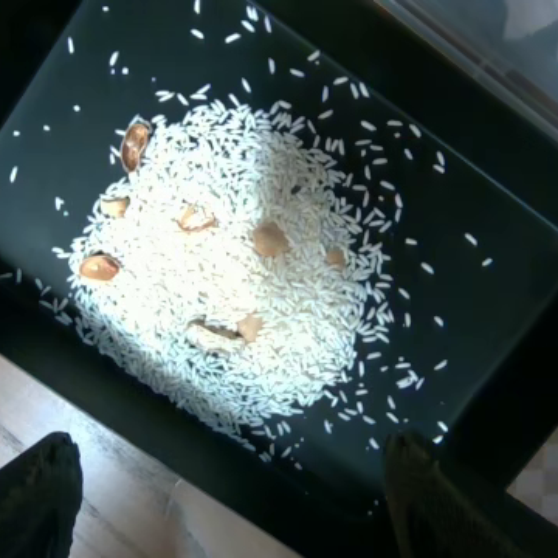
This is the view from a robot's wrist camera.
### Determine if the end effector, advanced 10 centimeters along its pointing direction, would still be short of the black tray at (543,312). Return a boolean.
true

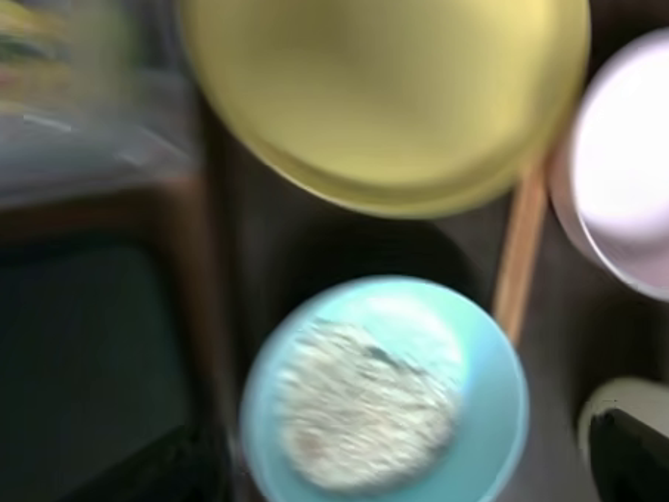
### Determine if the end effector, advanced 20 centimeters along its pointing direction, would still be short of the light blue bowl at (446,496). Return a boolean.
false

